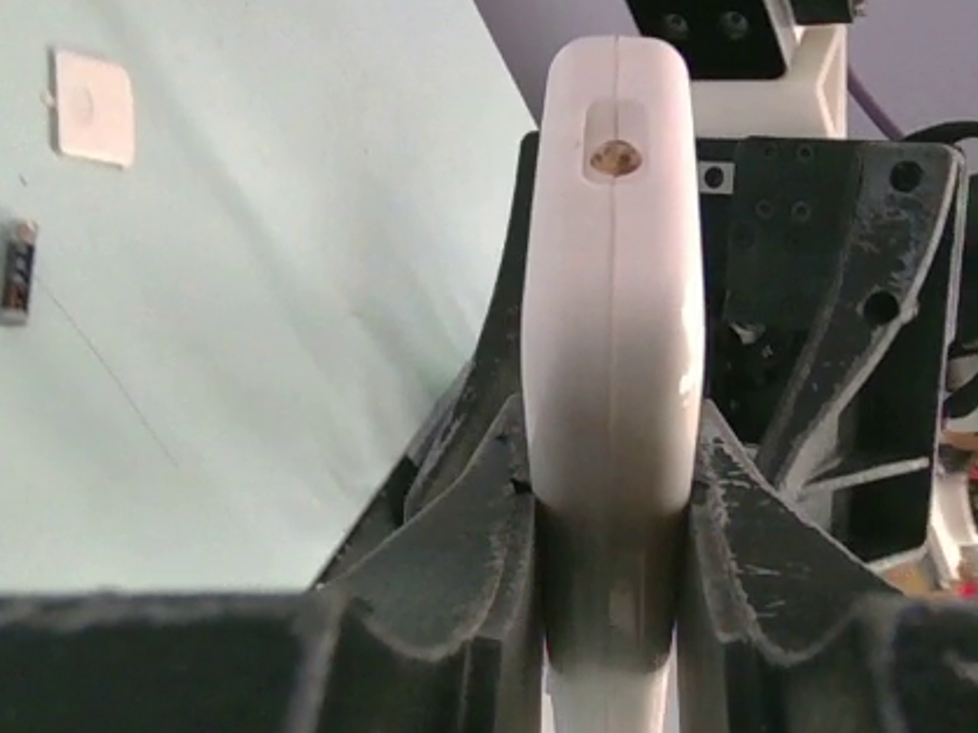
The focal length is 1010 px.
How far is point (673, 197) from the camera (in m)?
0.102
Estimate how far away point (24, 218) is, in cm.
40.9
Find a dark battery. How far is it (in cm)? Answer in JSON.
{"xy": [17, 255], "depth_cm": 39.7}
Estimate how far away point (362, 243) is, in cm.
58.9
